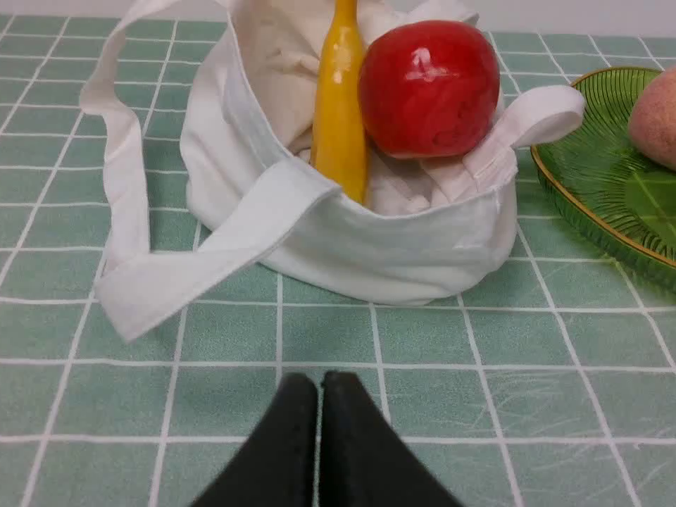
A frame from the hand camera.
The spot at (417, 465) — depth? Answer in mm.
The depth is 83 millimeters.
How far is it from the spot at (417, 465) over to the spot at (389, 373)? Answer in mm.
That's roughly 215 millimeters.
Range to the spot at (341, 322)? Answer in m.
0.317 meters.
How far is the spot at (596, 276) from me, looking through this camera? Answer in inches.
The spot at (596, 276) sits about 14.2 inches away.
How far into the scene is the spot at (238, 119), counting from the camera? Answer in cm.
Close to 29.4 centimeters.
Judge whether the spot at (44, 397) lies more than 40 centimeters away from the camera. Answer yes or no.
no
